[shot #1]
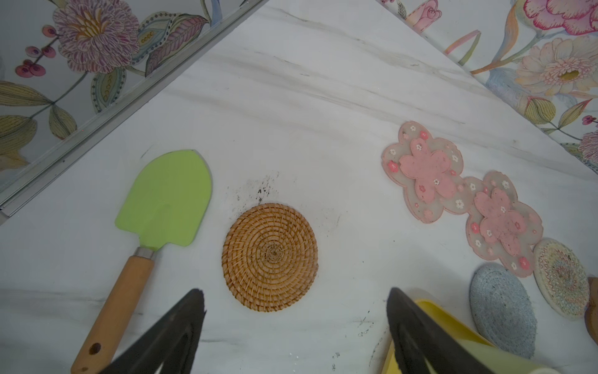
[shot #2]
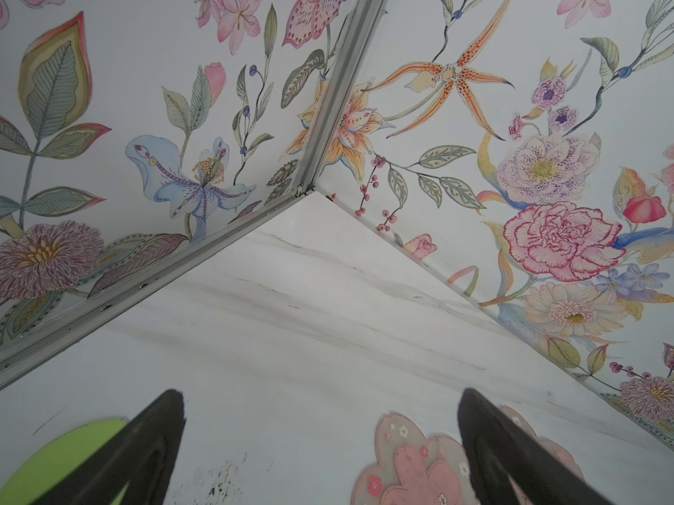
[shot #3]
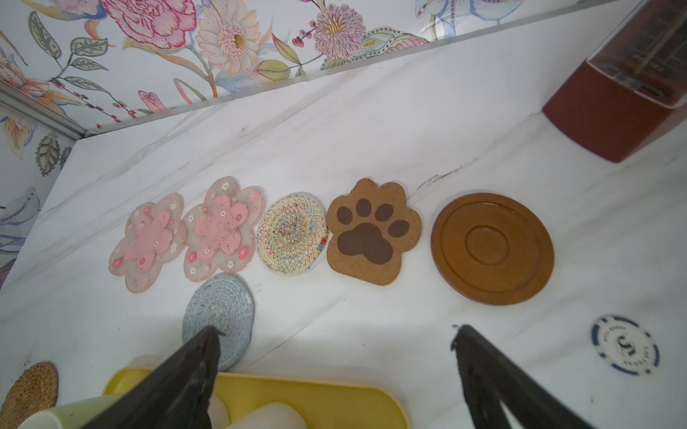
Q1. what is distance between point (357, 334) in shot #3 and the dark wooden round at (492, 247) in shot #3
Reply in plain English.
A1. Approximately 16.5 cm.

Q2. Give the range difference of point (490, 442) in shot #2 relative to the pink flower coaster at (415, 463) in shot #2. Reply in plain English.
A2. I'd say -22.1 cm.

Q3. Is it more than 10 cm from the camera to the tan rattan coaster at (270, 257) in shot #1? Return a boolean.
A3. True

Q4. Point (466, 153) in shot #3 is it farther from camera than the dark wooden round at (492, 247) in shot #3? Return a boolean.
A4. True

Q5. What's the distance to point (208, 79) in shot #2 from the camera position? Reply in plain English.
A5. It's about 29.1 cm away.

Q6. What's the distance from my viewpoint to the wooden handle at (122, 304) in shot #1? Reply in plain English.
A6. I'd say 17.3 cm.

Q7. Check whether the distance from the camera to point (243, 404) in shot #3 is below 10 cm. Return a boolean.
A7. False

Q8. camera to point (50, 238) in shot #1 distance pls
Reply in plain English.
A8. Its depth is about 19.5 cm.

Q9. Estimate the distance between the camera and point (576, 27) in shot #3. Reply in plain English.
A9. Close to 32.0 cm.

